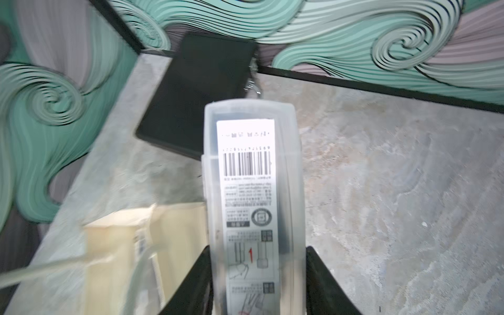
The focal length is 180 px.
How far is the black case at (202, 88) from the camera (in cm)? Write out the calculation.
Real size ≈ 30.9 cm
Opposite edges: (170, 150), (229, 37)
Size in the image = √((229 − 170)² + (150 − 37)²) = 127 px
Distance from the camera = focal length × real size / size in the image = 180 × 30.9 / 127 = 43.8 cm
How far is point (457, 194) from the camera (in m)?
0.36
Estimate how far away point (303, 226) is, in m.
0.09
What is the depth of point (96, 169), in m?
0.45
